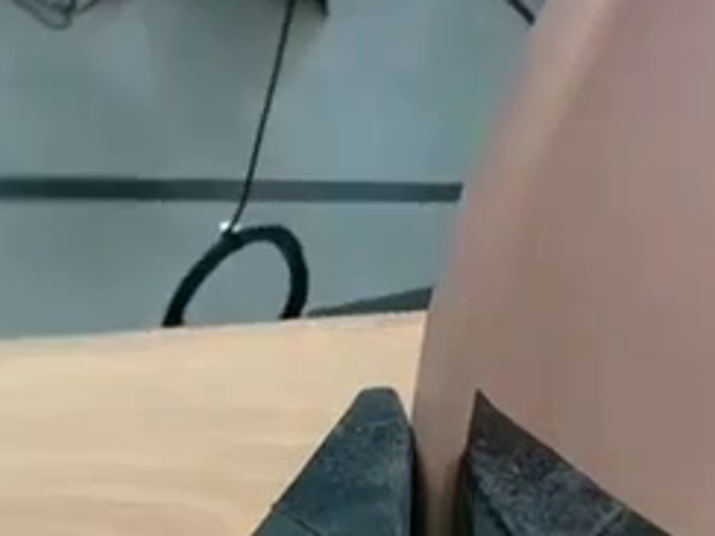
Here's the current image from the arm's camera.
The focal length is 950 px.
From the lens, the spot at [484, 65] is about 3.06 m away.
Depth comparison of the spot at [341, 24] and the spot at [405, 177]: the farther is the spot at [341, 24].
Looking at the spot at [701, 473] and the spot at [65, 405], what sits nearer the lens is the spot at [701, 473].
Along the camera's viewing axis, the spot at [332, 153] is 2.33 m out.
The segment joining the spot at [341, 24] and the spot at [701, 473] has a length of 2.86 m.
The spot at [484, 65] lies at a distance from the spot at [65, 405] of about 2.86 m.
In camera coordinates, the spot at [13, 1] has a depth of 2.29 m.
